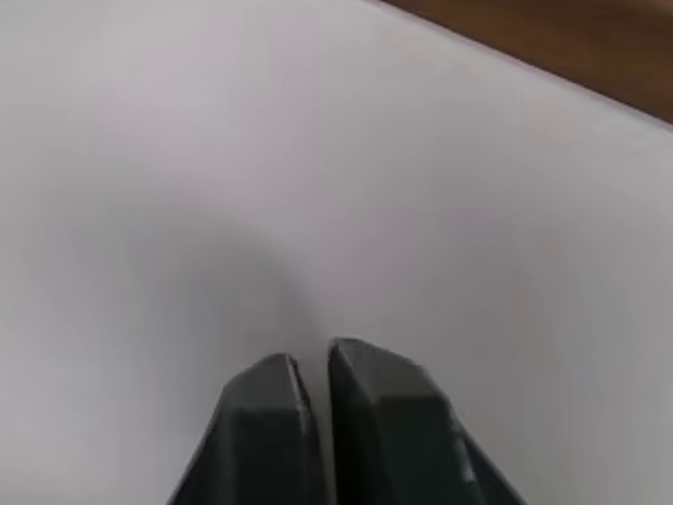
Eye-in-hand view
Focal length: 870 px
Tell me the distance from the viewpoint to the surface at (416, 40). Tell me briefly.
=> 5.2 inches, roughly.
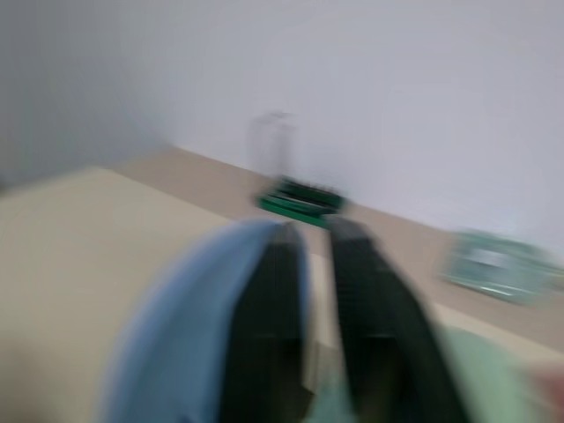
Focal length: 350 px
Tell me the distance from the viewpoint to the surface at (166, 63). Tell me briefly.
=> 32.1 inches, roughly.
